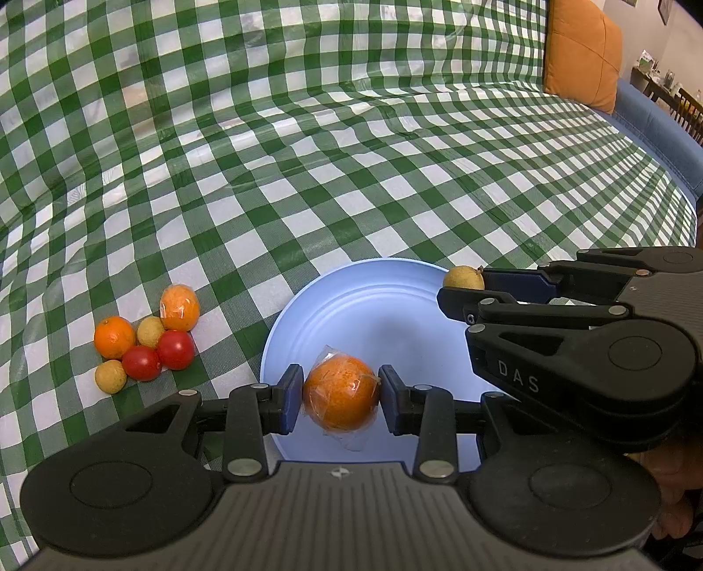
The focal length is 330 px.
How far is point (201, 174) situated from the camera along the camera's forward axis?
351mm

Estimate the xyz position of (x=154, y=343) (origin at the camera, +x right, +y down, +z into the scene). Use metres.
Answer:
(-0.150, 0.041, 0.228)

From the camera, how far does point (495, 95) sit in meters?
0.554

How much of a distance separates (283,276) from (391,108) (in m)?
0.336

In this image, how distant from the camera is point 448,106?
1.634 ft

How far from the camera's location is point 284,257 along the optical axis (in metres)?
0.292

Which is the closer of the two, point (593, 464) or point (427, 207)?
point (593, 464)

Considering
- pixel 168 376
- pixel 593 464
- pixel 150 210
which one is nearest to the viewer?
pixel 593 464

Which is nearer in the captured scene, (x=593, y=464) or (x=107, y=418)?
(x=593, y=464)

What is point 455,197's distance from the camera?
36.4 centimetres

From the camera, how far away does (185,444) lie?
6.6 cm

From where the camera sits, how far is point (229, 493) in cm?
5.1

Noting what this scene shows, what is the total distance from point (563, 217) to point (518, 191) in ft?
0.247

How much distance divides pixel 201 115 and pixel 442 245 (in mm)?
385

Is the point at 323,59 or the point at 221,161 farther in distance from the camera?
the point at 323,59

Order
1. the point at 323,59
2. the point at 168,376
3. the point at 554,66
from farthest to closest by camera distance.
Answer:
the point at 554,66 > the point at 323,59 > the point at 168,376

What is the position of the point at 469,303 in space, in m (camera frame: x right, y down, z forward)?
(0.065, 0.006, 0.158)

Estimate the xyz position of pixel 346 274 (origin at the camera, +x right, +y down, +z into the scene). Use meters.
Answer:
(0.003, -0.015, 0.263)

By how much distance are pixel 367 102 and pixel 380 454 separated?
1.565 feet

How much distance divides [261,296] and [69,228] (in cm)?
28.2

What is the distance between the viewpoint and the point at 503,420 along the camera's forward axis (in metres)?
0.076

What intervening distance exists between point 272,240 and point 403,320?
0.464 feet

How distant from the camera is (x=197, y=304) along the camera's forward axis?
0.247m
